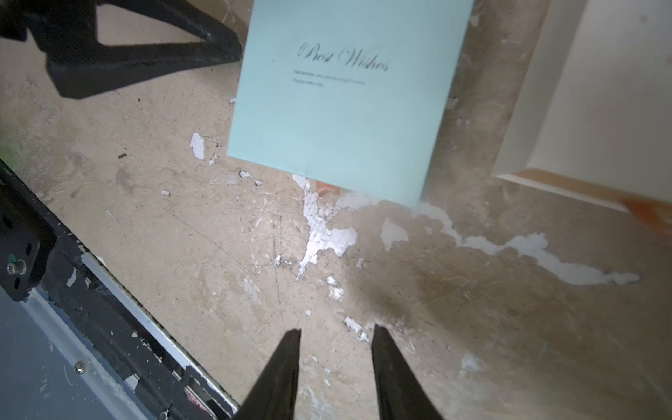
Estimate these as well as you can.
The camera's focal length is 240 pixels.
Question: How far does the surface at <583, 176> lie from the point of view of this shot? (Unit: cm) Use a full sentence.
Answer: In camera coordinates, the surface at <583, 176> has a depth of 7.9 centimetres.

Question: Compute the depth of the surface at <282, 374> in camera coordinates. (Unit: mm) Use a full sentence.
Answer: Along the camera's viewing axis, the surface at <282, 374> is 70 millimetres out.

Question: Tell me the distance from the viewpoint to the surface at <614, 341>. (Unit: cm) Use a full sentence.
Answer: The surface at <614, 341> appears at a camera distance of 10.8 centimetres.

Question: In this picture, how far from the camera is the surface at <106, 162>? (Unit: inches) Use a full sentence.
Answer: From the lens, the surface at <106, 162> is about 7.4 inches away.

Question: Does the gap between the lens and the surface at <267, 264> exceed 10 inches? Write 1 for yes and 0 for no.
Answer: 0

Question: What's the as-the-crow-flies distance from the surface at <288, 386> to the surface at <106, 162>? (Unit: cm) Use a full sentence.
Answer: Between the surface at <288, 386> and the surface at <106, 162>, the distance is 22.1 centimetres.

